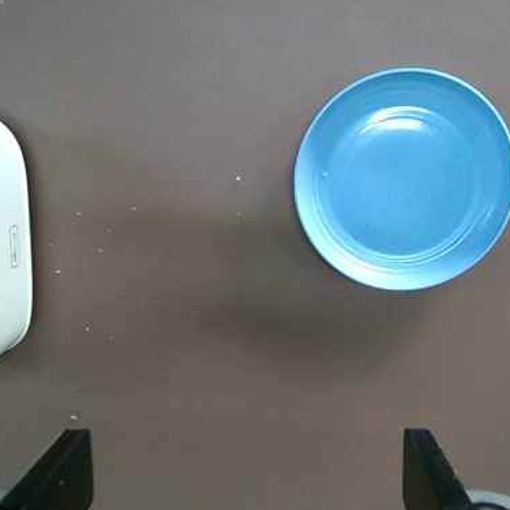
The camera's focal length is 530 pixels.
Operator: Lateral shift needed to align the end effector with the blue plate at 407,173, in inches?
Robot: right by 4.9 in
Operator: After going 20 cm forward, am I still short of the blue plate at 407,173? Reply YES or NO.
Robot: YES
